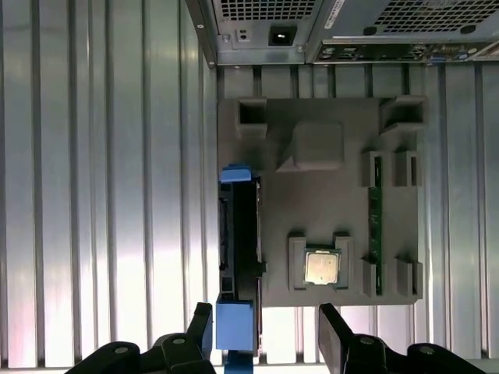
The processor chip at pixel (321, 262) measures three centimetres across.
